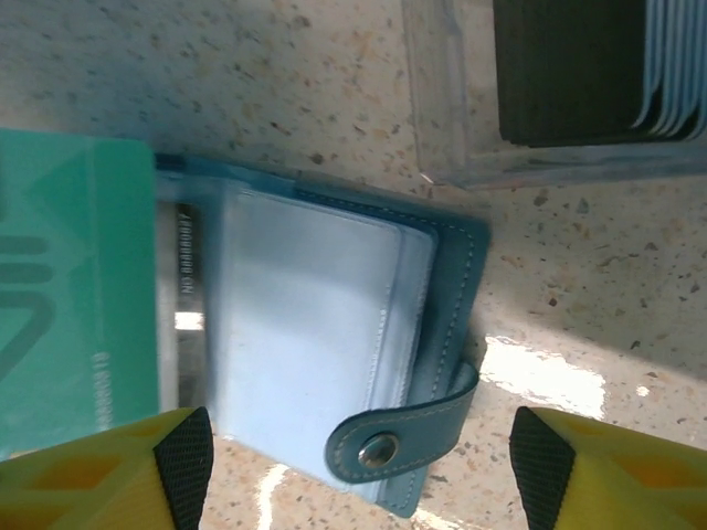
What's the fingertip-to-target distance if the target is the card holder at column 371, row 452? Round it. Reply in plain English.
From the end effector fingertips to the card holder at column 371, row 452 it is 1 centimetre.

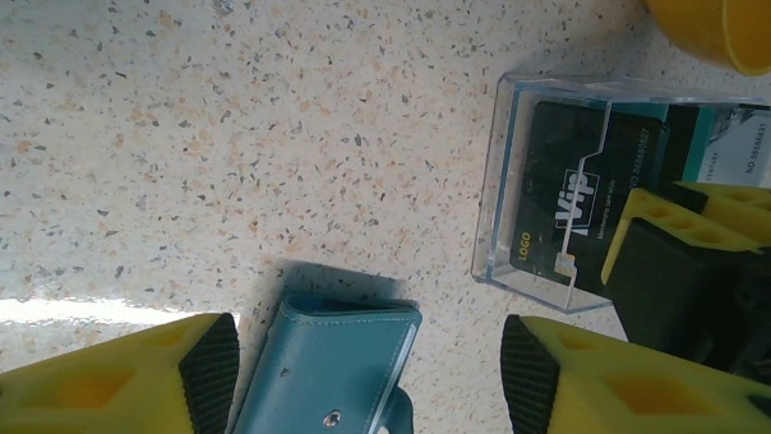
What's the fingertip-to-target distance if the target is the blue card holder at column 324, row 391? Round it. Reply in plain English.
From the end effector fingertips to the blue card holder at column 324, row 391 it is 13 centimetres.

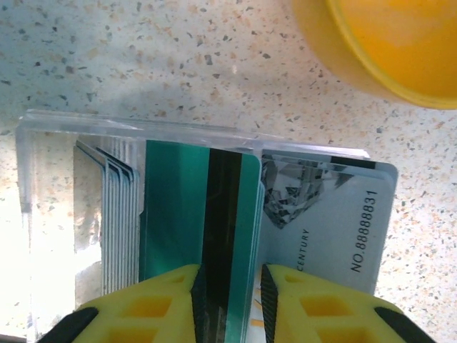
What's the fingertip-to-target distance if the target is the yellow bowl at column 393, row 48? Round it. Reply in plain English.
From the end effector fingertips to the yellow bowl at column 393, row 48 it is 13 centimetres.

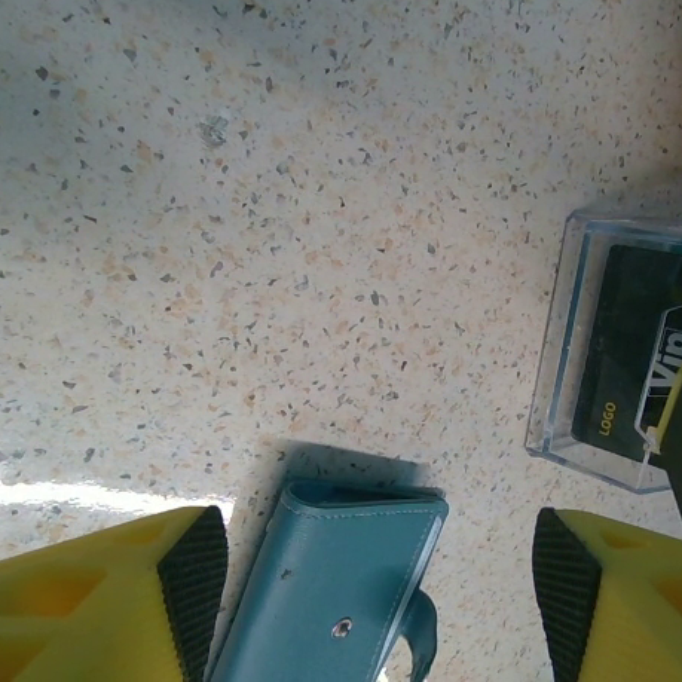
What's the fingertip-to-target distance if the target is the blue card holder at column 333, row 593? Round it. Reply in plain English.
From the end effector fingertips to the blue card holder at column 333, row 593 it is 12 centimetres.

